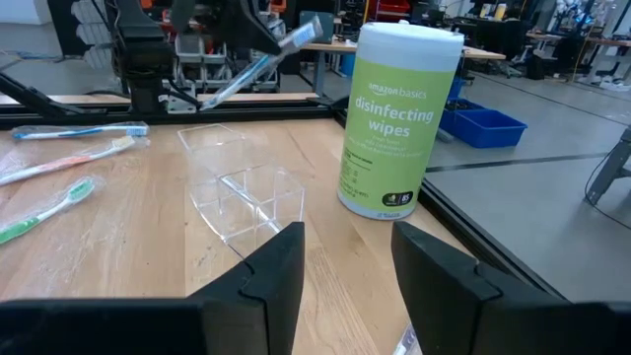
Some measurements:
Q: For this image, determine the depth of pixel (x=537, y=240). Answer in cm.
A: 177.7 cm
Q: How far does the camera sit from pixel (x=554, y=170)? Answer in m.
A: 2.577 m
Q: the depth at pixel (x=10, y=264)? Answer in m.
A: 0.285 m
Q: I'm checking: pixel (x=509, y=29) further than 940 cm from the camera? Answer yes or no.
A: No
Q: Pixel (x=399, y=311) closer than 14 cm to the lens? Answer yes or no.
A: No
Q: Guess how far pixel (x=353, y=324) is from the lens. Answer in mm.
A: 265 mm
